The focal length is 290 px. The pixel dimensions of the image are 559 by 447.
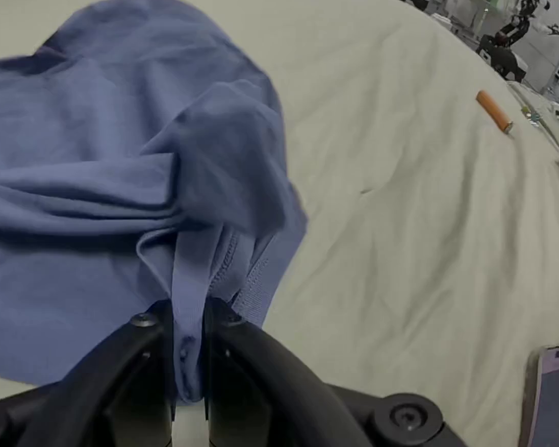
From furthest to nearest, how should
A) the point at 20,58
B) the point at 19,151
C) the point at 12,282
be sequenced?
the point at 20,58, the point at 19,151, the point at 12,282

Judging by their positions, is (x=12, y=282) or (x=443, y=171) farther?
(x=443, y=171)

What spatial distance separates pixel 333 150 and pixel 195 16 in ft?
0.543

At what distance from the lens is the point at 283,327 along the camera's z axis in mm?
136

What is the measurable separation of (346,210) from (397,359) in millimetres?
92

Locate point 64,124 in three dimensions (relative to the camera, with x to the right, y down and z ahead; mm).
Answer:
(-123, -55, 127)

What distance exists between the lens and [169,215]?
4.38 inches

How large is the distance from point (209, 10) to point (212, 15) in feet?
0.059

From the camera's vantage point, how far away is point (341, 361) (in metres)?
0.134

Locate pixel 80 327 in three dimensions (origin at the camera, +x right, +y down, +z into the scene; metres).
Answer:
(-0.072, 0.043, 0.088)

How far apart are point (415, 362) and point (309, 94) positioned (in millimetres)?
218

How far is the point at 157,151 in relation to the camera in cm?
11.9

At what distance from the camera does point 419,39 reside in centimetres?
45.1

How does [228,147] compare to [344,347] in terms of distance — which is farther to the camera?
[344,347]

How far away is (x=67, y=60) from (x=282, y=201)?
24.1cm

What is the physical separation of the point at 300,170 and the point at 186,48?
110mm

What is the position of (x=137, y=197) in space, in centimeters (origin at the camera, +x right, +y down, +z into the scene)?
(-5.8, -1.0, 10.8)

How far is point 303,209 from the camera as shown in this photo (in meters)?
0.171

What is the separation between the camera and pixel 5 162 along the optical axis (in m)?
0.106

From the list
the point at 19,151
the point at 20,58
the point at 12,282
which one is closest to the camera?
the point at 12,282

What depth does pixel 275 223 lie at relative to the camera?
0.120m

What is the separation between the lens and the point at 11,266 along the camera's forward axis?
3.40 inches

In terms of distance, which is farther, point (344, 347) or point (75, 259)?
point (344, 347)
